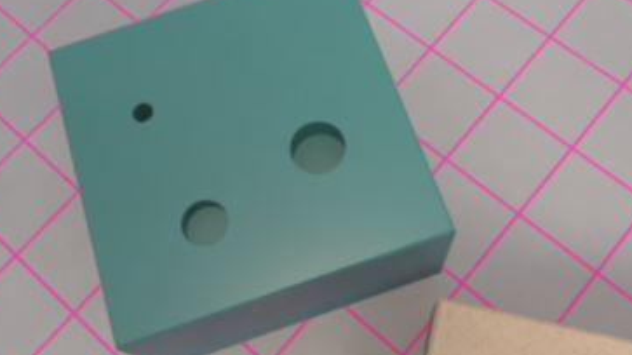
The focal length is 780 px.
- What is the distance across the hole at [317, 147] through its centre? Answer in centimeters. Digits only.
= 1
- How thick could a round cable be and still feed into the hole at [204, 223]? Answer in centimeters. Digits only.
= 1
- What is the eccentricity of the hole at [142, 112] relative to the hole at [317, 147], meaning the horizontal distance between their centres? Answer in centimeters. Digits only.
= 3
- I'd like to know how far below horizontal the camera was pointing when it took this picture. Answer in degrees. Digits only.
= 71
